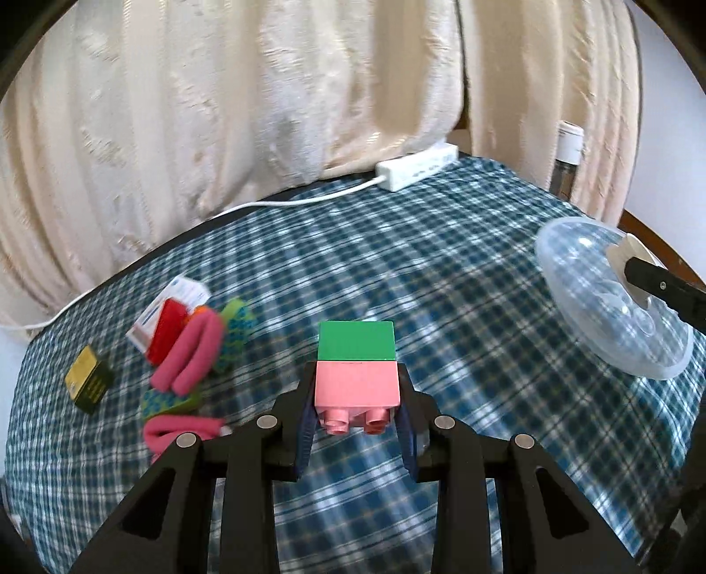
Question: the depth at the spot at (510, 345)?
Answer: around 18.6 cm

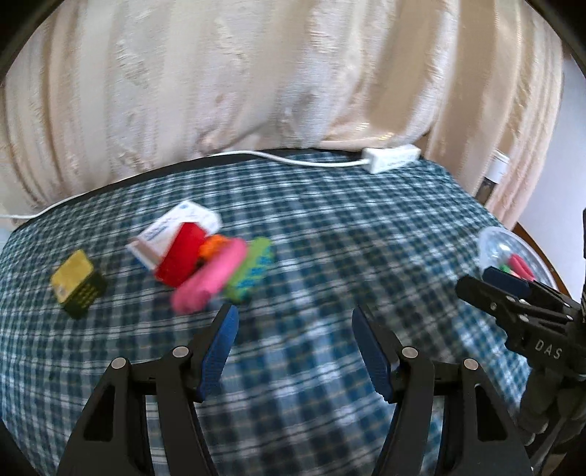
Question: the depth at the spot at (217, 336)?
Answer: around 8.5 cm

